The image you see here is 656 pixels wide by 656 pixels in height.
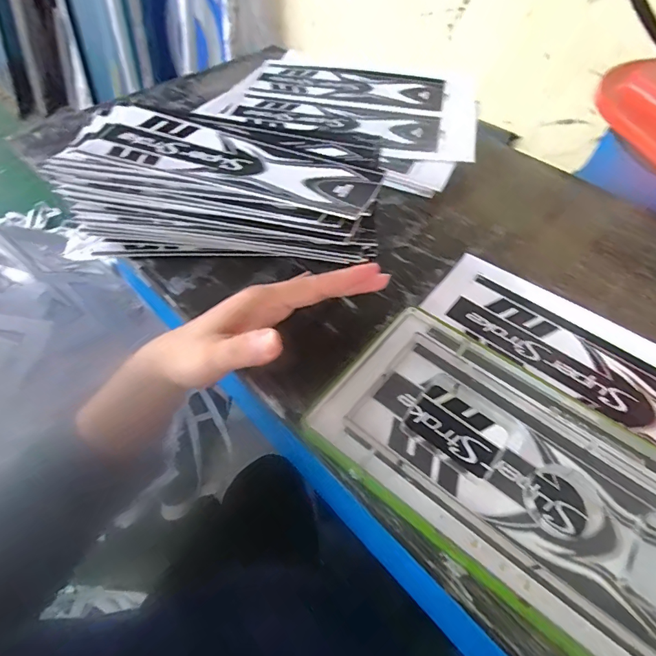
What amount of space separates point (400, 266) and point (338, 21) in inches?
44.50

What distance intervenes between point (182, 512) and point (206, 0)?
1.525 m

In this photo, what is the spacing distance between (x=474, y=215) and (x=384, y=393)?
250 millimetres

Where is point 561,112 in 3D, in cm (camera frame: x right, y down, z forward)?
(53.2, -48.9, 91.8)

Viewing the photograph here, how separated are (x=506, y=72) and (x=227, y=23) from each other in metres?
0.910

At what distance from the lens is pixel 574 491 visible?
0.855 ft

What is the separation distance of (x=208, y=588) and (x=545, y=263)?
30.06 inches

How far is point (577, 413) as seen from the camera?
0.284m

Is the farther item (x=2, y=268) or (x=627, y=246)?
(x=2, y=268)

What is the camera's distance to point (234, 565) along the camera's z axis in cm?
75.6

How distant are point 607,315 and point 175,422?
2.379 ft

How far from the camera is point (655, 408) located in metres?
0.298

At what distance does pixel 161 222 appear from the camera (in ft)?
1.230

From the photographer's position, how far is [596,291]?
1.222ft

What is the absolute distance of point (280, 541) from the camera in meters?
0.776

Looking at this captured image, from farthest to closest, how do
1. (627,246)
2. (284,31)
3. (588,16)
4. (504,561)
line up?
(284,31) → (588,16) → (627,246) → (504,561)

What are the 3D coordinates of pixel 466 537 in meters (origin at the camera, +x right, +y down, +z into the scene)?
(0.082, 0.124, 0.238)

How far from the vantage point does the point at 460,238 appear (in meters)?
0.414

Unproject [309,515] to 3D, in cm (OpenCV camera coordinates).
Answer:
(-3.6, 37.2, 79.8)

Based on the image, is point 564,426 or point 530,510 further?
point 564,426

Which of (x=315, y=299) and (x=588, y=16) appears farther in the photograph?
(x=588, y=16)

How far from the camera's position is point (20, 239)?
1.994ft

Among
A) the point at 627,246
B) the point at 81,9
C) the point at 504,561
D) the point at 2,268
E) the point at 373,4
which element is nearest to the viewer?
the point at 504,561
